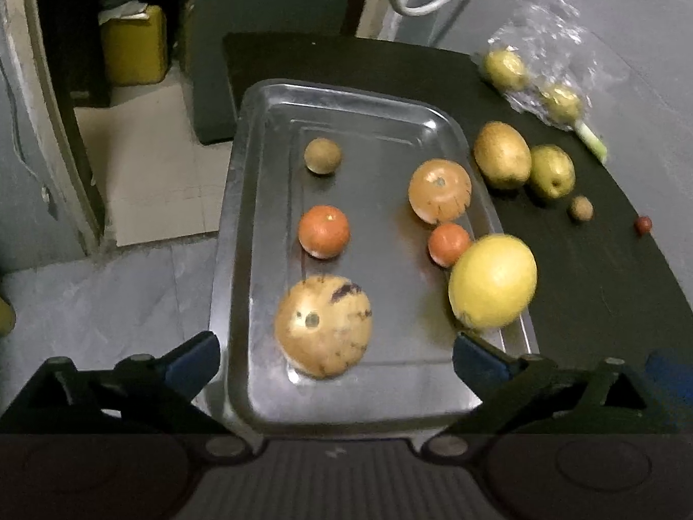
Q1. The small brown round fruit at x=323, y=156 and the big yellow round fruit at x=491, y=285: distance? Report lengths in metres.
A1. 0.148m

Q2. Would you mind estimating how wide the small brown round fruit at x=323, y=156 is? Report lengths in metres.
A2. 0.027m

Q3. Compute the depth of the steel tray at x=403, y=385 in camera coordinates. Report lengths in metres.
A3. 0.207m

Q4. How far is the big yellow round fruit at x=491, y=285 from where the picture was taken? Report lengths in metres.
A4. 0.204m

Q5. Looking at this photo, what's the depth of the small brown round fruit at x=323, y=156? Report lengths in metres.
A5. 0.272m

